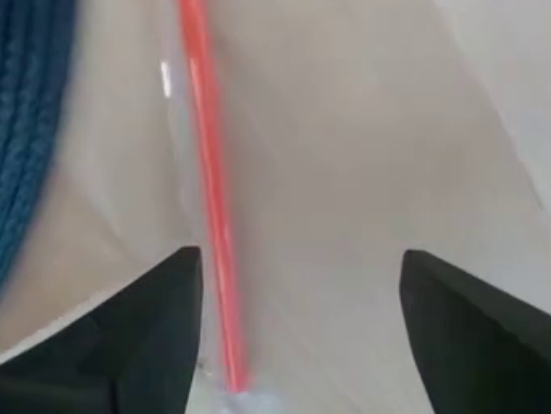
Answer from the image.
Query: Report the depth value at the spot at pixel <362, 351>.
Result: 5.1 in
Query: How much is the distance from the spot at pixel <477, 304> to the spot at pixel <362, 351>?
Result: 2.2 in
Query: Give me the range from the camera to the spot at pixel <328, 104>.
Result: 4.9 in
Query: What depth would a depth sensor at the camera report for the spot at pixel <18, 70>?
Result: 4.7 in
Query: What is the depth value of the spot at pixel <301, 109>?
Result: 4.9 in
